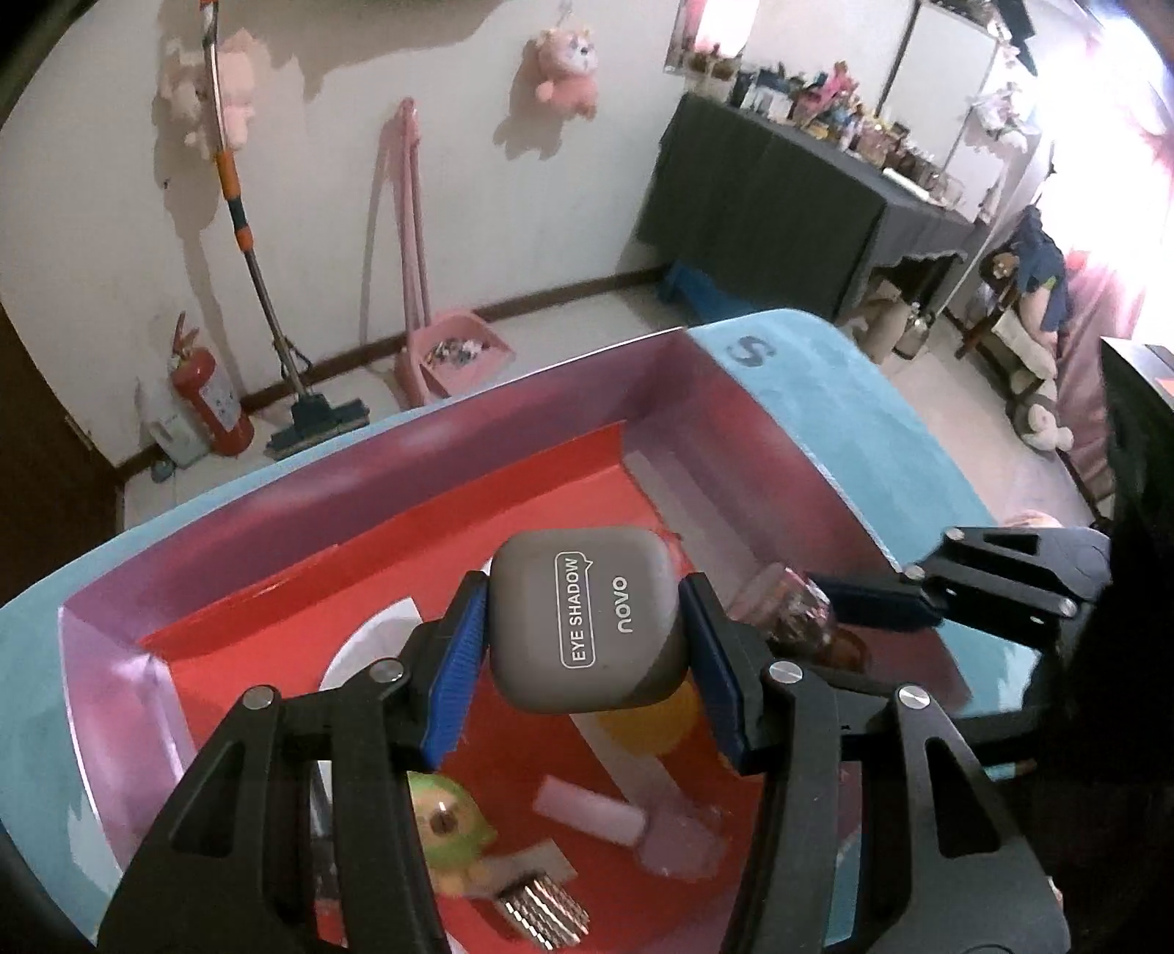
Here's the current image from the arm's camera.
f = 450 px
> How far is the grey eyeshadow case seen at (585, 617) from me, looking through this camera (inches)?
4.0
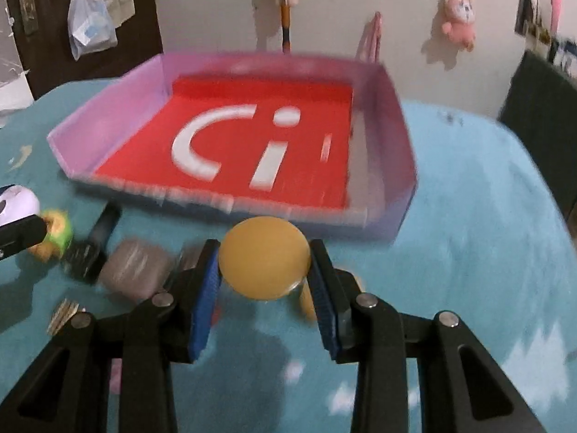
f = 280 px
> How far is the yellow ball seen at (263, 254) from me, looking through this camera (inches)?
4.4
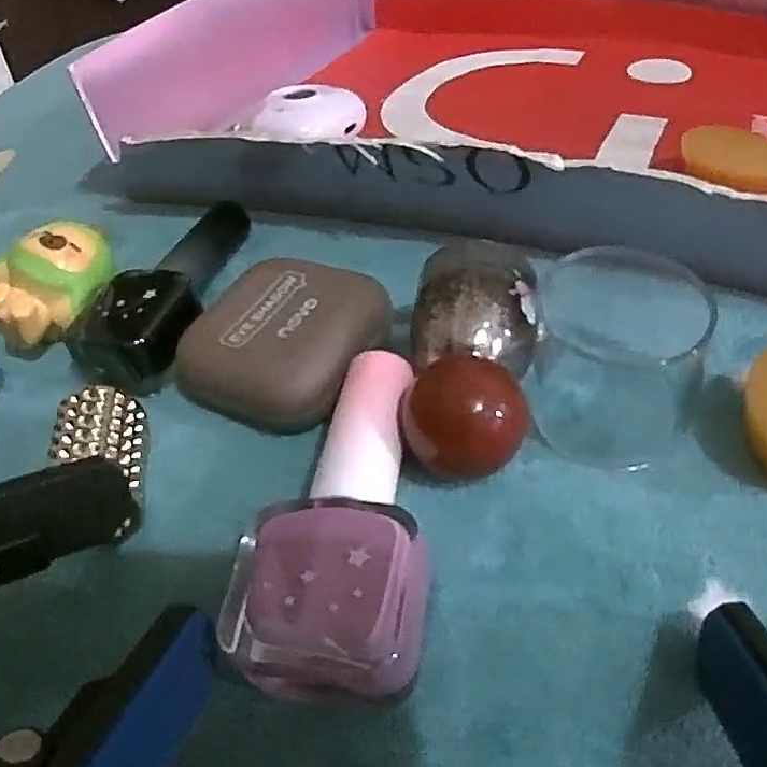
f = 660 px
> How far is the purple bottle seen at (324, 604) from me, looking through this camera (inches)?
4.3
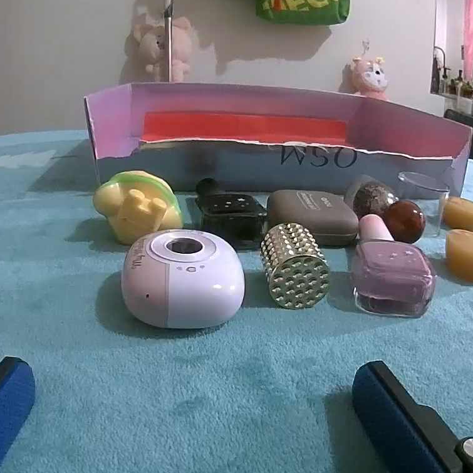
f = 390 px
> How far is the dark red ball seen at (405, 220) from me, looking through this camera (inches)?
7.8
